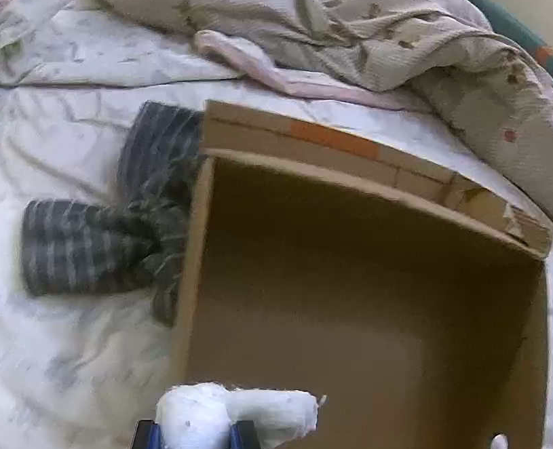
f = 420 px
1. Who's closer to the camera, the point seen at <97, 247> or the white bedsheet seen at <36, 376>?
The white bedsheet
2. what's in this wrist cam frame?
A gripper holds a bundled white cloth item over an open cardboard box on a bed, with dark striped fabric beside the box and a patterned blanket behind it.
3. How far from the camera would you say the open cardboard box seen at <361, 302> is?
Roughly 34.6 centimetres
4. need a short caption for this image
Gripper holding white cloth by a cardboard box
5. Of pixel <156, 351> and the point seen at <233, 414>, which has the smaller depth?
The point seen at <233, 414>
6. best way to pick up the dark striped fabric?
Pinch a raised fold of the cloth and lift it straight up, clear of the box wall.
7. i need the depth for pixel <404, 376>
Roughly 33.3 centimetres
